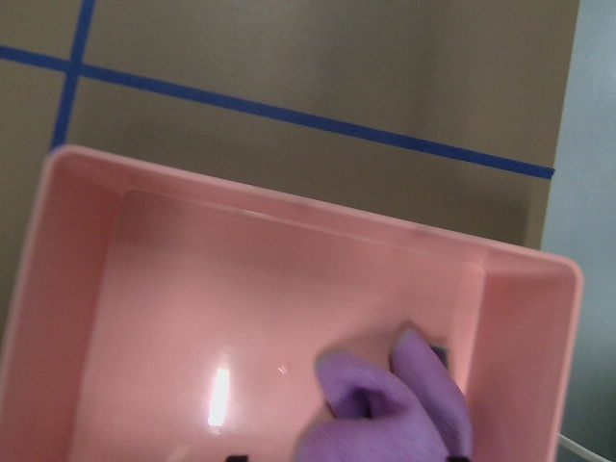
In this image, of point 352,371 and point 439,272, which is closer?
point 352,371

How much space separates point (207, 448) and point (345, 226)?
20.1 centimetres

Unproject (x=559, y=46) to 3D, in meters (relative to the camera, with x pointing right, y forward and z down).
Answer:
(0.216, 0.383, -0.158)

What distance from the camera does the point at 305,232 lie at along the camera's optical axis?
35.3cm

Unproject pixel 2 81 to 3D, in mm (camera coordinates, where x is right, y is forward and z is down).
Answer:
(-234, 338, -113)

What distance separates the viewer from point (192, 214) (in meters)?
0.344

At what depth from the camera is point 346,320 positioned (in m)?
0.356

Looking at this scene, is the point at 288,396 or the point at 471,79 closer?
the point at 288,396

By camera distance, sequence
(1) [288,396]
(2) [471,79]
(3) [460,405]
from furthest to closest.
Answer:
(2) [471,79], (1) [288,396], (3) [460,405]

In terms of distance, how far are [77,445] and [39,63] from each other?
0.292m

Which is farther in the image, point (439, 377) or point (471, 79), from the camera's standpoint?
point (471, 79)

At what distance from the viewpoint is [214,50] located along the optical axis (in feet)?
1.162

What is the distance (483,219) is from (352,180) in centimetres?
11.6

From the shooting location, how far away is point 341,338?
13.97 inches

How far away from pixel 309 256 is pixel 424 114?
0.153 metres

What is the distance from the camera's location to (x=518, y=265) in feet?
1.039

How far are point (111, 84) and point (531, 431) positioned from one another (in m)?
0.387

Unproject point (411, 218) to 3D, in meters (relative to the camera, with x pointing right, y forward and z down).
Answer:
(0.085, 0.368, -0.010)

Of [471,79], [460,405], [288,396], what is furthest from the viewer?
[471,79]

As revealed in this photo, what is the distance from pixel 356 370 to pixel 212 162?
7.65 inches

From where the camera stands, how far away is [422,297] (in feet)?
1.185

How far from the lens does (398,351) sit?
34.8 centimetres

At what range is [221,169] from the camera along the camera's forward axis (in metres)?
0.353
